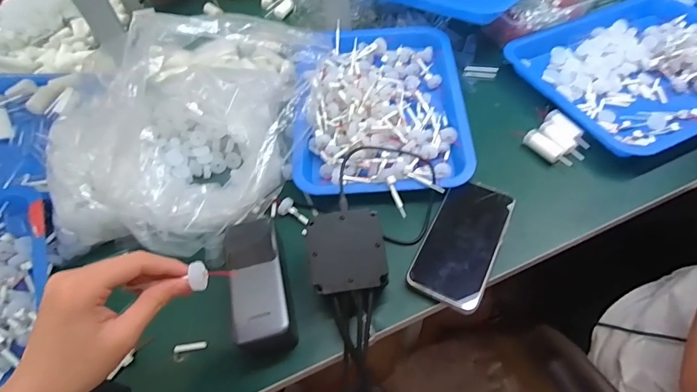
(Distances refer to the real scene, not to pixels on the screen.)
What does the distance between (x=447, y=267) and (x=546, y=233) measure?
0.607 ft

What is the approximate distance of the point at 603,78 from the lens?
1.873ft

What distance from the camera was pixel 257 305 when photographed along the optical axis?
1.179ft

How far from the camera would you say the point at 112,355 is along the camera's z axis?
0.26m

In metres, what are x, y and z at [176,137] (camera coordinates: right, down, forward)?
(-0.230, -0.077, 0.524)

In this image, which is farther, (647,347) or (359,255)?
(647,347)

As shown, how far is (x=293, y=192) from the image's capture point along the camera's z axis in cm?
49.1

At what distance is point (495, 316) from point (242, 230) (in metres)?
0.54

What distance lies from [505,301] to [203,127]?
601 mm

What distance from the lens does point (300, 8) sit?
0.73 meters

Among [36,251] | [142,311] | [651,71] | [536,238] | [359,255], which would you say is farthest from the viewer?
[651,71]

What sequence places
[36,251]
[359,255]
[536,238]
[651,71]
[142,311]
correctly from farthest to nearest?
[651,71] > [536,238] > [36,251] > [359,255] > [142,311]

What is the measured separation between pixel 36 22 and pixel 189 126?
0.49 meters

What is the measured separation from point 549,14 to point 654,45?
15.3 cm

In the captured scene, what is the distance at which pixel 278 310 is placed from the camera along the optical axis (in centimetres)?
36.2

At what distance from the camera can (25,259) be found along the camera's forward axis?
1.431 ft

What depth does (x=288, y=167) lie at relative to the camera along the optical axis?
19.85 inches

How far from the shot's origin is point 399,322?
1.312 ft

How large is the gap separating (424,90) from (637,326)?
1.537 ft

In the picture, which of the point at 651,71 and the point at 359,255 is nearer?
the point at 359,255

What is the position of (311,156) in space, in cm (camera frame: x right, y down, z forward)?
(-4.9, -5.3, 52.0)

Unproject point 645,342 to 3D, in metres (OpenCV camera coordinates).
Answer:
(0.418, 0.206, 0.551)

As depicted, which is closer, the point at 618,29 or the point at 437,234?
the point at 437,234
